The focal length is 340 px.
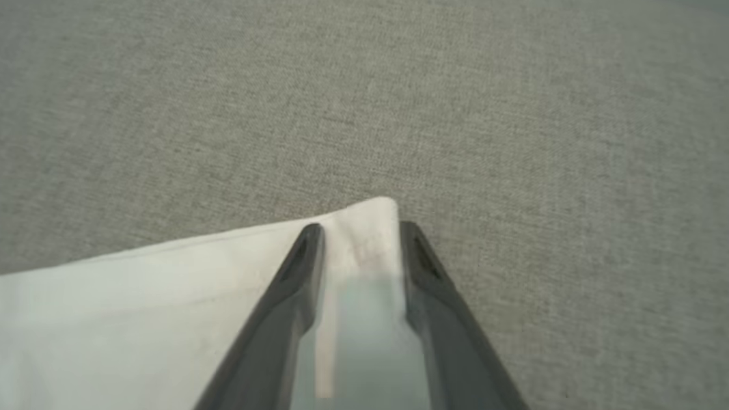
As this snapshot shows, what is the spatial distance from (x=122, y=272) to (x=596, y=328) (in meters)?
0.14

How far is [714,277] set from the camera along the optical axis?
0.10 metres

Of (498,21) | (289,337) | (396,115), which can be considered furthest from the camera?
(498,21)

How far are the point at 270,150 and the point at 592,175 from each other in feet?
0.34

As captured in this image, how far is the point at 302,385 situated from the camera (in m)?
0.09

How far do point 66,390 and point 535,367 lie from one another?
12.7cm

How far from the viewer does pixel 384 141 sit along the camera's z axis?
11.1 centimetres

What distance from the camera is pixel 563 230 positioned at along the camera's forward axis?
0.337ft

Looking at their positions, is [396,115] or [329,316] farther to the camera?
[396,115]

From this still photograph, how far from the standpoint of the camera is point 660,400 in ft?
0.29

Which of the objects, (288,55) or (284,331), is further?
(288,55)

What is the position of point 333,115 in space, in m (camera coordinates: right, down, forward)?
(-0.010, -0.031, 0.114)

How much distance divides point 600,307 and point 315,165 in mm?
92

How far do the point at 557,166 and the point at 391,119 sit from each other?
55 millimetres

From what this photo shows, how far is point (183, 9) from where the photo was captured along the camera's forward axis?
0.437 feet

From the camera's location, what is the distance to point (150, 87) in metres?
0.12

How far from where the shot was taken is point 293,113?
114 mm

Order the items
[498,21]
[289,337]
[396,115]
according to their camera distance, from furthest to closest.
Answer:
[498,21] > [396,115] > [289,337]

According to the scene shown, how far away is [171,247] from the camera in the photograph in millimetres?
96

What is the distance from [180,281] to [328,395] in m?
0.05

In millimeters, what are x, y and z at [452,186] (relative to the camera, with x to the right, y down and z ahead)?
(28, -6, 106)

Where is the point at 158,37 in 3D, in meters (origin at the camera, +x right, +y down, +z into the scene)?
(-0.080, -0.066, 0.126)

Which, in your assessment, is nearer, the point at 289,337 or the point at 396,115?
the point at 289,337
